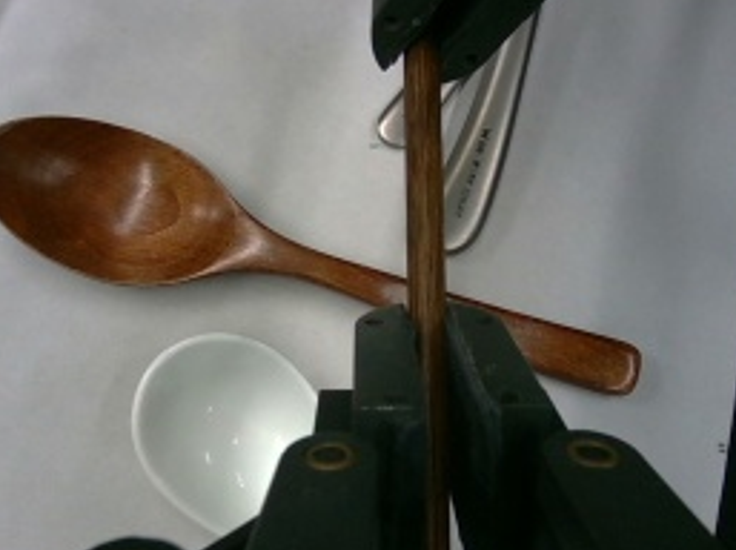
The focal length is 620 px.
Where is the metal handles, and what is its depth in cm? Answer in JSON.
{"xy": [482, 127], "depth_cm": 18.7}
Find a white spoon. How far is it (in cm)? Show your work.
Location: (216, 425)
Edges: (165, 498), (264, 344)
Apparent size = sqrt((264 - 165)^2 + (498 - 344)^2) = 183 px
True size ≈ 4.2 cm
Depth = focal length * true size / apparent size = 620 * 4.2 / 183 = 14.2 cm
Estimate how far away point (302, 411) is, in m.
0.154
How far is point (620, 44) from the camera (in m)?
0.206
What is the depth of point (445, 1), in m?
0.116
